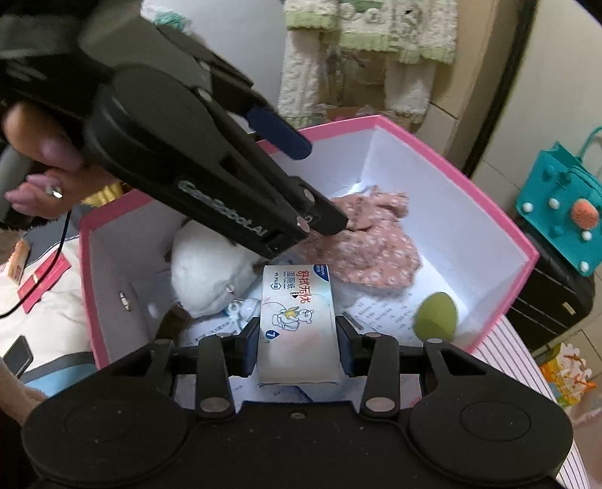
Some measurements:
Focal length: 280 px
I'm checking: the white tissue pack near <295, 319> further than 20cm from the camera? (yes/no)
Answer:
no
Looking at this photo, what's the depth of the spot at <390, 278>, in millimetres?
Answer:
about 200mm
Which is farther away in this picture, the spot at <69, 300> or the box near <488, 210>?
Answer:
the spot at <69, 300>
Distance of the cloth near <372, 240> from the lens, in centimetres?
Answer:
about 19.7cm
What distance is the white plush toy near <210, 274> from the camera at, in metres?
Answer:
about 0.194m
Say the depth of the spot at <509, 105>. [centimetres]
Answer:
about 54.2cm
